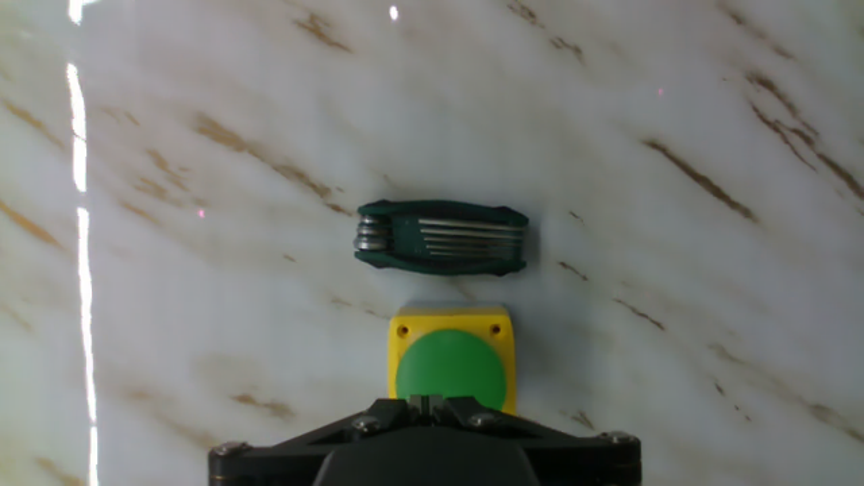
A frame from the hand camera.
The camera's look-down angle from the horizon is 86°.
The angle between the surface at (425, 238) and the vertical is 85°.
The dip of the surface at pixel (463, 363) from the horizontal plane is 17°.
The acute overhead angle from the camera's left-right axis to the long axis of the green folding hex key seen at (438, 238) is 0°.
